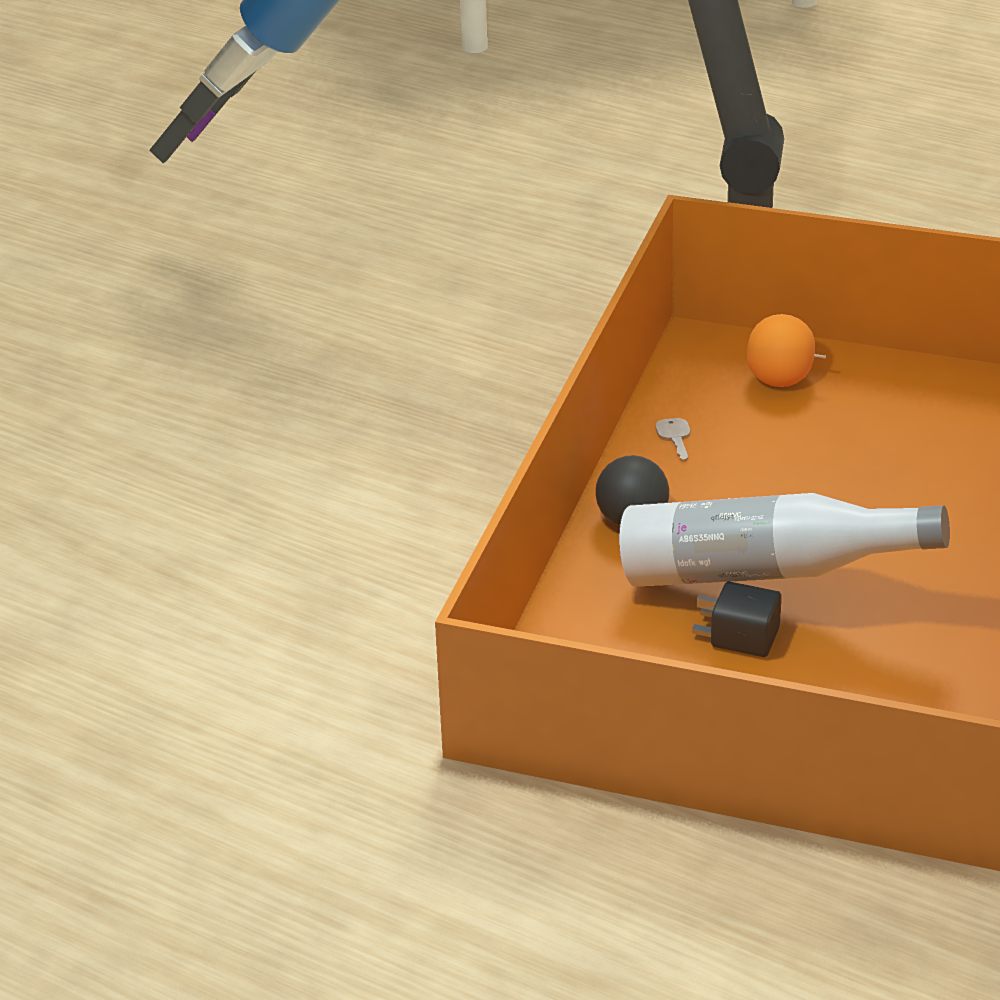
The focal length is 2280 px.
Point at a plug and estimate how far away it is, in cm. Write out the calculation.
Position in the image: (741, 618)
Edges: (730, 649), (743, 584)
Size in pixels = sqrt((743 - 730)^2 + (649 - 584)^2) = 66 px
True size ≈ 4.8 cm
Distance from the camera = focal length * true size / size in pixels = 2280 * 4.8 / 66 = 165.8 cm
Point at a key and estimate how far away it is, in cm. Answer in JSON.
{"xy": [674, 434], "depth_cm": 185.3}
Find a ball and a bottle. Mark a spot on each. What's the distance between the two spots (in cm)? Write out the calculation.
Ball: at (630, 486), depth ≈ 172.0 cm
Bottle: at (766, 537), depth ≈ 160.9 cm
Offset across the image ≈ 9.7 cm
Depth offset = 172.0 - 160.9 = 11.1 cm
Distance = sqrt(offset across the image^2 + depth offset^2) = sqrt(9.7^2 + 11.1^2) = 14.7 cm
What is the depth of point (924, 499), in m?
1.78
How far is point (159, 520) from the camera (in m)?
1.79
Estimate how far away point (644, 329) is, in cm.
191.3
